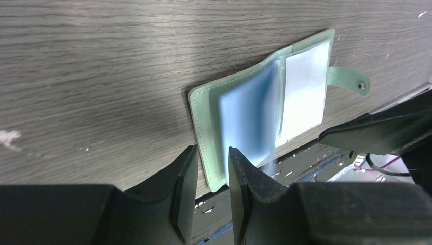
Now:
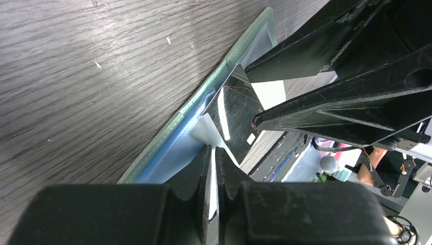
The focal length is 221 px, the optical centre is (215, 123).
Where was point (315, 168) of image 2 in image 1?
hidden
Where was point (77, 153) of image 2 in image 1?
[233, 21]
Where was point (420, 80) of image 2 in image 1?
out of view
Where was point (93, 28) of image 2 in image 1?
out of view
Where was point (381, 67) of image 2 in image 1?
out of view
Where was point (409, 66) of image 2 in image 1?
out of view
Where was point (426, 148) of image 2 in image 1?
out of view
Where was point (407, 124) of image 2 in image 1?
out of view
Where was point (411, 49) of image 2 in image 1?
out of view
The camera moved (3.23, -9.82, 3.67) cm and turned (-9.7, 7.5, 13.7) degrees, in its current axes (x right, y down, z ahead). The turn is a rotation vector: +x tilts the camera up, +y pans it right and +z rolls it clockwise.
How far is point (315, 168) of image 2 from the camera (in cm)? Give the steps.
Same point in image 1: hidden, so can't triangulate
Estimated depth ≈ 65.5 cm
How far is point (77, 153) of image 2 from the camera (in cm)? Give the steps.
Same point in image 1: (233, 21)
Lens distortion: small
Corrected for the turn = (233, 21) rotated by (9.7, -7.5, -13.7) degrees = (172, -27)
Shift in y = -27 - 153 = -180 px
Pixels from centre = -27 - 123 = -150 px
Depth = (focal length * move down - pixels from centre * move ahead) / shift = (221 * (-9.82) - (-150) * 3.67) / (-180) = (-2170.22 - (-550.5)) / (-180) = -1619.72 / (-180) = 9.0 cm
